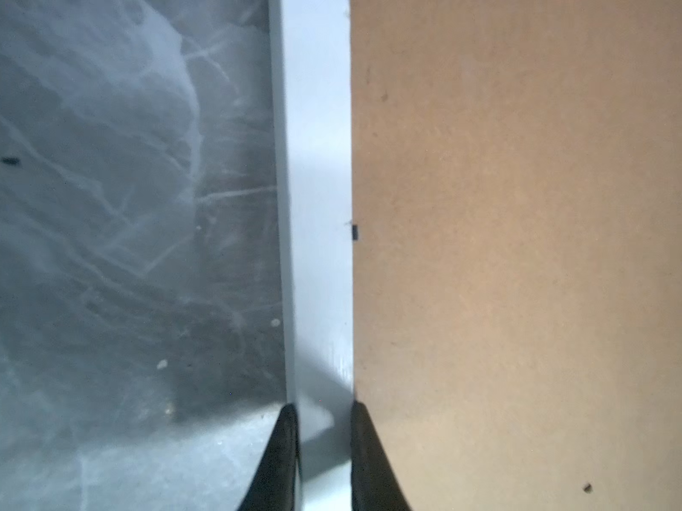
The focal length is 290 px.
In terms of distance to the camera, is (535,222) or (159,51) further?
(535,222)

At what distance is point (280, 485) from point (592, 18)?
0.520 feet

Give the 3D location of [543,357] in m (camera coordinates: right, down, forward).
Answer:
(0.080, 0.038, 0.117)

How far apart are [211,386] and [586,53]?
0.544 feet

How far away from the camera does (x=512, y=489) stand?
0.407 ft

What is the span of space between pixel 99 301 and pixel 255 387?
0.186ft

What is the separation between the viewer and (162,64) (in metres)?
0.082

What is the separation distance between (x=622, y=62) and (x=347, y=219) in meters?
0.114

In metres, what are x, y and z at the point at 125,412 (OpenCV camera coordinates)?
(-0.072, 0.049, 0.090)

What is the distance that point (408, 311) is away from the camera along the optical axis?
9.8 centimetres

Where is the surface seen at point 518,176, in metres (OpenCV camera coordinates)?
(0.060, -0.025, 0.100)

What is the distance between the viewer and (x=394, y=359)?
3.94 inches

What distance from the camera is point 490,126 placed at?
94mm

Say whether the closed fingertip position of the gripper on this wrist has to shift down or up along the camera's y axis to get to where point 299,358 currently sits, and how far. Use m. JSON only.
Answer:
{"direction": "up", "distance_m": 0.025}

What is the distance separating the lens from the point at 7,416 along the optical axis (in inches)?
3.16

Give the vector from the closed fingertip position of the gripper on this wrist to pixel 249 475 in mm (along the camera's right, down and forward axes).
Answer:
(-30, 27, 13)

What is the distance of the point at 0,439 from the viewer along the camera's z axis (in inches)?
3.16

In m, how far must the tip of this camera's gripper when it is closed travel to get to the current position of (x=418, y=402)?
0.036

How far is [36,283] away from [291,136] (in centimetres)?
8.5

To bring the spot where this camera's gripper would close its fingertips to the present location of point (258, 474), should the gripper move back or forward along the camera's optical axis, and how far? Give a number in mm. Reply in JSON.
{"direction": "back", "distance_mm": 30}

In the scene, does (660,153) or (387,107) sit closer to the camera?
(387,107)

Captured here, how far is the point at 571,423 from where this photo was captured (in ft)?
0.418

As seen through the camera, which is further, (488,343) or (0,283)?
(488,343)

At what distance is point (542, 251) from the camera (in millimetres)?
108
